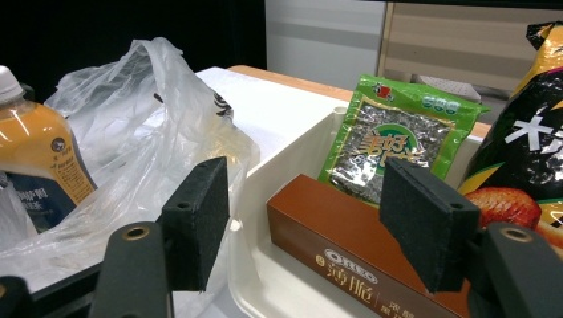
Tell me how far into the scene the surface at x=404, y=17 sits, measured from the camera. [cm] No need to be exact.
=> Along the camera's viewing axis, the surface at x=404, y=17 is 128 centimeters out.
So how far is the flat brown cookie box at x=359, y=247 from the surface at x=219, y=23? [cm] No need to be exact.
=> Measured point to point, the flat brown cookie box at x=359, y=247 and the surface at x=219, y=23 are 159 centimeters apart.
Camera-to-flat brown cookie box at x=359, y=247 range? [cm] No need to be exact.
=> The flat brown cookie box at x=359, y=247 appears at a camera distance of 20 centimeters.
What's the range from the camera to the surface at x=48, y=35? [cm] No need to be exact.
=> In this image, the depth of the surface at x=48, y=35 is roughly 105 centimeters.
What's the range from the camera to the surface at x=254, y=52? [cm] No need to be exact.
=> From where the picture was taken, the surface at x=254, y=52 is about 161 centimeters away.
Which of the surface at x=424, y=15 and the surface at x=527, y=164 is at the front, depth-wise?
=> From the camera's viewpoint, the closer of the surface at x=424, y=15 and the surface at x=527, y=164 is the surface at x=527, y=164.
